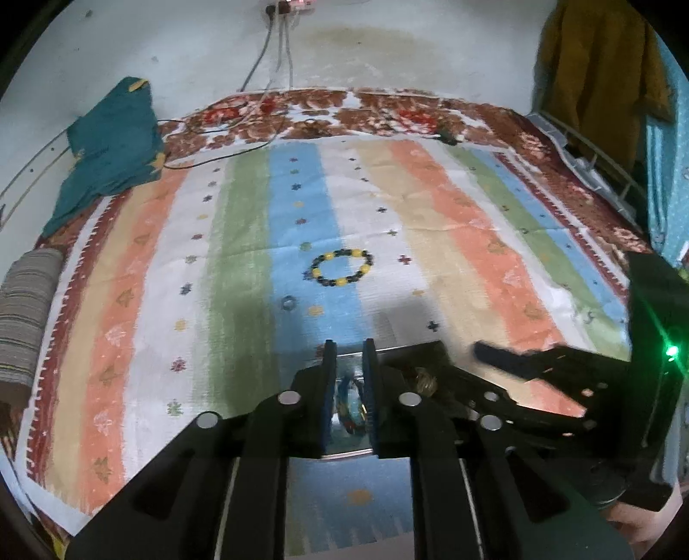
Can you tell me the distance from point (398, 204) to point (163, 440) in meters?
0.524

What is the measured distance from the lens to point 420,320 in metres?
0.334

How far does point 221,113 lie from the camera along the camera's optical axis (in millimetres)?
712

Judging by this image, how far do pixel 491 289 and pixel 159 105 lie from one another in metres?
1.198

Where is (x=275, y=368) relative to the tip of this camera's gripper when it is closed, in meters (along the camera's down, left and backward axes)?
(0.061, 0.083, -0.152)

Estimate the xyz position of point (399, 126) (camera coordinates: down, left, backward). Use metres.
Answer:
(-0.515, -0.165, -0.742)

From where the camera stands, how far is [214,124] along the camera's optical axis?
682 millimetres

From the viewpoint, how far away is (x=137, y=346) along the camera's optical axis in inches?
10.68

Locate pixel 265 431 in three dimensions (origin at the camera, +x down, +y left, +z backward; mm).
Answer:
(40, 22, -61)

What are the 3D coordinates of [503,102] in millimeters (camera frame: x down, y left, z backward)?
(-865, -733, -877)

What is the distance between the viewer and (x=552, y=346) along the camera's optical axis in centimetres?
31.3

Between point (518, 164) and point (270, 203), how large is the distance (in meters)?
0.837

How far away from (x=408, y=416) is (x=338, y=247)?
1.147 feet

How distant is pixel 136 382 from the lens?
24.0 centimetres

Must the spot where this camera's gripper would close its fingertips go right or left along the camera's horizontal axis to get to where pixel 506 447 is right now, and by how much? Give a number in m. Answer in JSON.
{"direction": "right", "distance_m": 0.042}

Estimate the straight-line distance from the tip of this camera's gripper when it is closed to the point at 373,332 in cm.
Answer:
19.7

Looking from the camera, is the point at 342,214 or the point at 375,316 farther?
the point at 342,214

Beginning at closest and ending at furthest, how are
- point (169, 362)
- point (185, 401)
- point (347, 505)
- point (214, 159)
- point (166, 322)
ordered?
point (347, 505) < point (185, 401) < point (169, 362) < point (166, 322) < point (214, 159)

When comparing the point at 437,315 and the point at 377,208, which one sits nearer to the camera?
the point at 437,315

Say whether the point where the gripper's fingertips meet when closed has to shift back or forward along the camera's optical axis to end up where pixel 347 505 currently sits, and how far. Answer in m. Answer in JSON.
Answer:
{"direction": "forward", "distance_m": 0.058}

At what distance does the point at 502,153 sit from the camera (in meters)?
0.754

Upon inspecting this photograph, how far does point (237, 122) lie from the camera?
2.279 feet

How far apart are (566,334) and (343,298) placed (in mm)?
375

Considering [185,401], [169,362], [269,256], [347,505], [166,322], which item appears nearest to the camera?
[347,505]

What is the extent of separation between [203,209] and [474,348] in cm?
50.7

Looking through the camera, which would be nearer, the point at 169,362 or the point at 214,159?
the point at 169,362

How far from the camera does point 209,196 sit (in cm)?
47.5
